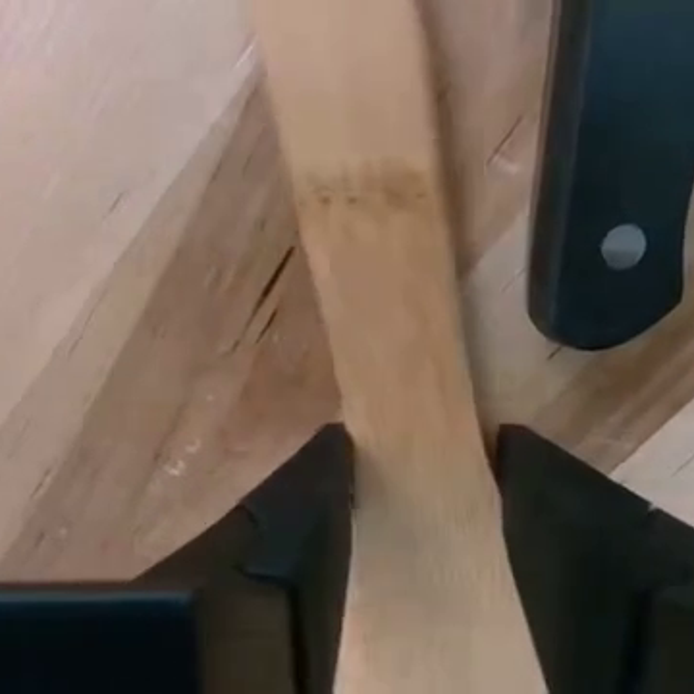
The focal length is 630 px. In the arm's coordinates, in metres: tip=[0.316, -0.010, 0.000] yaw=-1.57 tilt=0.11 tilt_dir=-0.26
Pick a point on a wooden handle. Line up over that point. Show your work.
Wooden handle: pixel (390, 330)
Going straight down, the gripper lands at: (422, 460)
Gap right in the picture ≈ -0.006 m
Gap up in the picture ≈ 0.026 m
Picture right, in the arm's axes = (cos(yaw), sin(yaw)) = (cos(-1.57), sin(-1.57)) = (0.001, -1.000)
Picture up, in the arm's axes = (-sin(yaw), cos(yaw)) = (1.000, 0.001)
Move = gap right × picture right + gap up × picture up = -0.006 × (0.001, -1.000) + 0.026 × (1.000, 0.001) = (0.026, 0.006) m
Goal = tip + move = (0.316, -0.010) + (0.026, 0.006) = (0.342, -0.004) m
Length of the move = √(0.026² + 0.006²) = 0.027 m
Lined up to begin with (within 0.02 m)? 0.027 ≥ 0.02, so no
